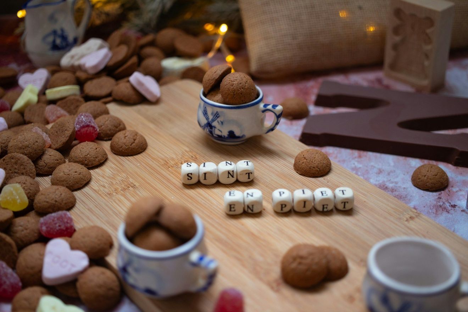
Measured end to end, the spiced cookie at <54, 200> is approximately 22 mm.
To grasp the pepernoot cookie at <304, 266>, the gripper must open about 22 mm.
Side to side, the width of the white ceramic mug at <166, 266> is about 46 mm.
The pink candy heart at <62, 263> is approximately 23 mm in width.
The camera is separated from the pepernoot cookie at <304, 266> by 348 mm.
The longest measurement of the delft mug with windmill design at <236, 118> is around 51 mm.
